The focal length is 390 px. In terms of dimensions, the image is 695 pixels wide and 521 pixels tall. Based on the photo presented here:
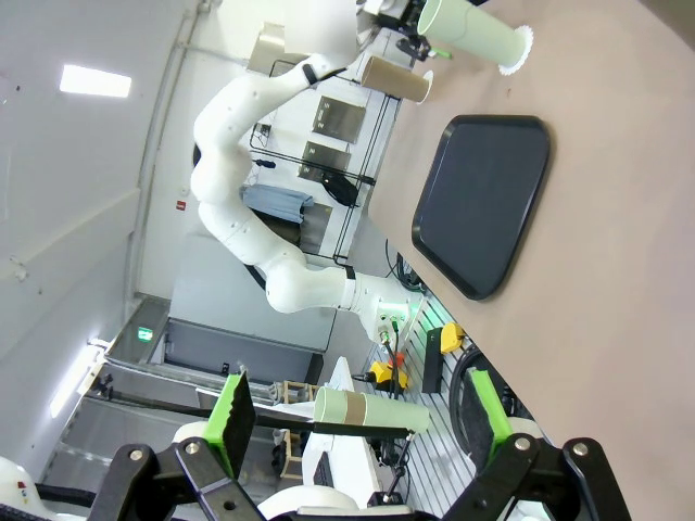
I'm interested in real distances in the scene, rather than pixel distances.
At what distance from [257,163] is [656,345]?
13.778 ft

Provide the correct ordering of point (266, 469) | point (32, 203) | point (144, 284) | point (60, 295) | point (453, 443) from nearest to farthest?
point (453, 443) → point (32, 203) → point (60, 295) → point (266, 469) → point (144, 284)

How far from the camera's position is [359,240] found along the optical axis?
4.420 m

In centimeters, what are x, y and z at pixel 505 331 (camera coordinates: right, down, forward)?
(18.8, 7.3, 45.3)

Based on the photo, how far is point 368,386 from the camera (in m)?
1.179

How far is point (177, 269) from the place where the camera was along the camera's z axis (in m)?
4.475

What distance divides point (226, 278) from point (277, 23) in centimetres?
294.7

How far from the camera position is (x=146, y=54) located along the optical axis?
9.879 ft

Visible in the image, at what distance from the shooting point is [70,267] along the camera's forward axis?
2.676 meters

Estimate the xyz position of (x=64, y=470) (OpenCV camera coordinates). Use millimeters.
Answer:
(-2364, 1638, 2317)

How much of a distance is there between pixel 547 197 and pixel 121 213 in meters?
4.057

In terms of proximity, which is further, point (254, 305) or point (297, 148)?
point (254, 305)

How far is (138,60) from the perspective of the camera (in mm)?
2898

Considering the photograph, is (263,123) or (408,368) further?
(263,123)

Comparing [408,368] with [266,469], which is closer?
[408,368]

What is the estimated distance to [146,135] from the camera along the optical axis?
3.679 meters

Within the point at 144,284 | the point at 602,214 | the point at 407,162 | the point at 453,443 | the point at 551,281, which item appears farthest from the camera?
the point at 144,284

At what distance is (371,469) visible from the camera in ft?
2.976

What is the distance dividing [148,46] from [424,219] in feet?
12.070

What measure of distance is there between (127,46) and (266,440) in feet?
12.697

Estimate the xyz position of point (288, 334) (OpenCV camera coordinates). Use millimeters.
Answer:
(-780, 778, 4778)

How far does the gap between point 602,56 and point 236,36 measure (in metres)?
4.275

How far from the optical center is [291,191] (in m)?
4.130
